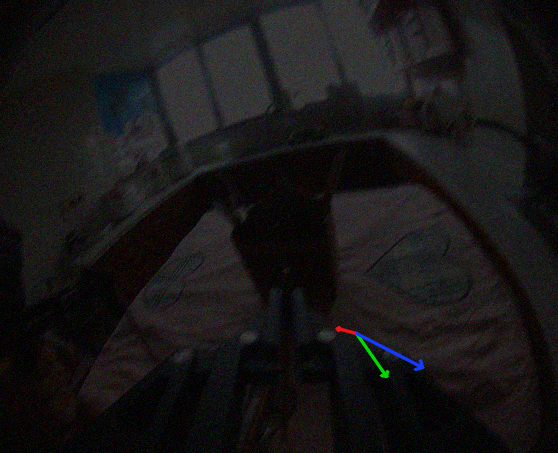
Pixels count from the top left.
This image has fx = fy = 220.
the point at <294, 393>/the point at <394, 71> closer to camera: The point at <294, 393>.
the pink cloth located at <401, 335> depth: 24.0 centimetres.
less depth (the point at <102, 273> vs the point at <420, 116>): The point at <102, 273>.
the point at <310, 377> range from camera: 6.7 centimetres.
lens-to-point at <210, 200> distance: 169.3 centimetres.
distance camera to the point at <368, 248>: 41.7 centimetres.
